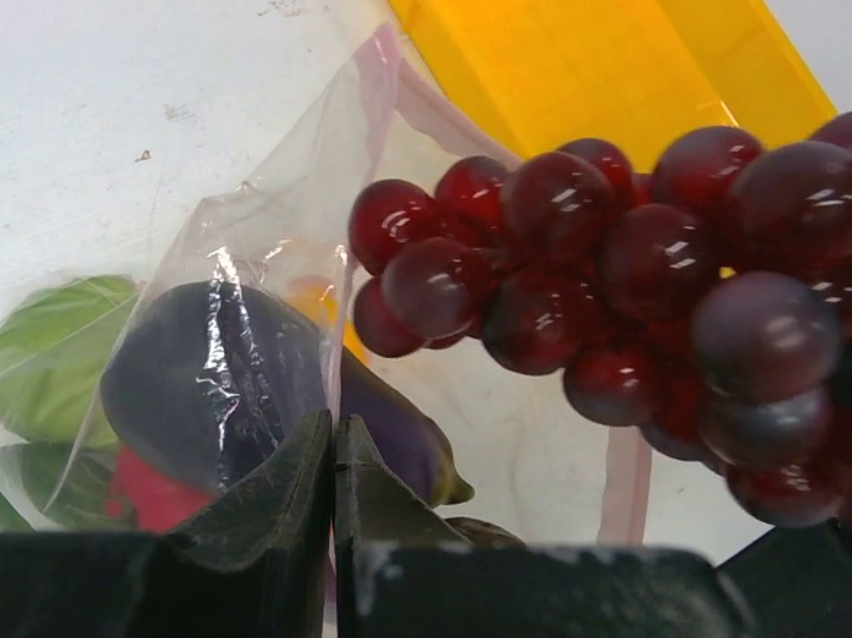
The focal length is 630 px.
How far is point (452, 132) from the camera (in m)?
0.453
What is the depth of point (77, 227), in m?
0.390
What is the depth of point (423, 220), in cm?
13.4
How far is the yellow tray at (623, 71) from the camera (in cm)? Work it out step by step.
Actual size: about 27.7 cm
Opposite edges: (441, 85), (818, 85)
Size in the image = 818 - 441 = 377 px
Depth = focal length * actual size / size in the image = 630 * 27.7 / 377 = 46.3 cm
